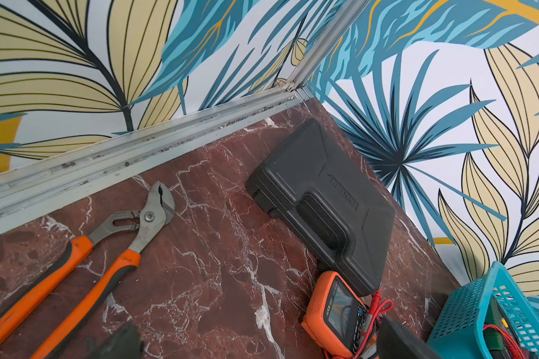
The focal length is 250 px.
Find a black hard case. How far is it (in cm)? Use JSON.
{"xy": [311, 187], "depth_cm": 35.8}
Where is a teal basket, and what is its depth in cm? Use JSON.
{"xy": [456, 340], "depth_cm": 38.3}
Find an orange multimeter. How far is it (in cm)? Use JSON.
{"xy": [335, 317], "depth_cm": 30.6}
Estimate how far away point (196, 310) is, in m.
0.269
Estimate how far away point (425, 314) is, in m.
0.476
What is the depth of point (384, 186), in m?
0.607
